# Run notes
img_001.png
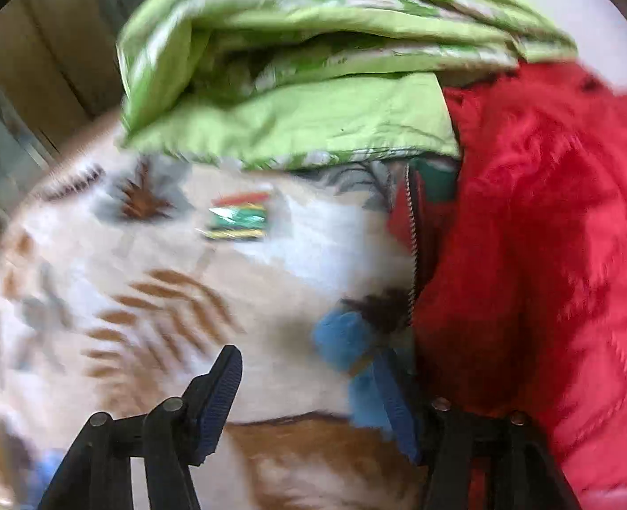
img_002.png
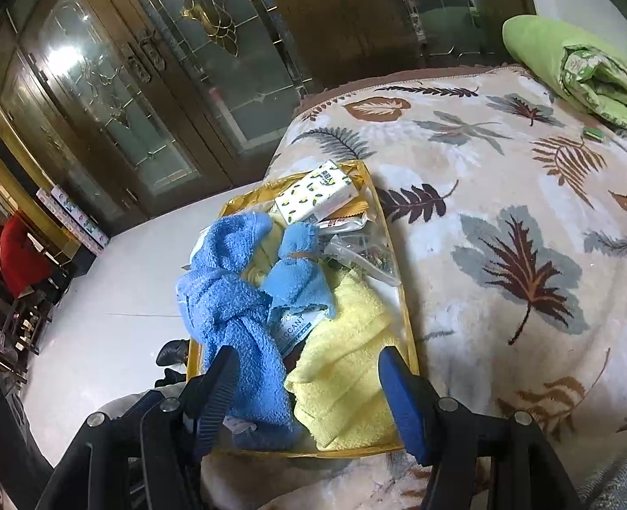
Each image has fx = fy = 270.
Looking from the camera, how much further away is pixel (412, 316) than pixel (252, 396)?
about 3.7 centimetres
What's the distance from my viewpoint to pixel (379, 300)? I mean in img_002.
about 18.8 centimetres
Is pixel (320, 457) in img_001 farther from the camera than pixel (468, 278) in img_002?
no
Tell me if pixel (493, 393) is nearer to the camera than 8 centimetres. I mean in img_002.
no
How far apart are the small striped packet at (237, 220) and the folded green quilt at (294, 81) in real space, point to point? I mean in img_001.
about 12.7 centimetres
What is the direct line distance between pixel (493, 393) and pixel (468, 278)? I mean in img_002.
about 10.0 centimetres
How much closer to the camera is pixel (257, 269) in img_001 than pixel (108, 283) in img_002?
116.5 centimetres
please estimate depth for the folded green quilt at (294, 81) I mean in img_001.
about 19.6 centimetres
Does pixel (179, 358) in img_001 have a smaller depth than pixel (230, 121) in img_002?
yes
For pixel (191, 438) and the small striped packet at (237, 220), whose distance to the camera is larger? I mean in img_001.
the small striped packet at (237, 220)
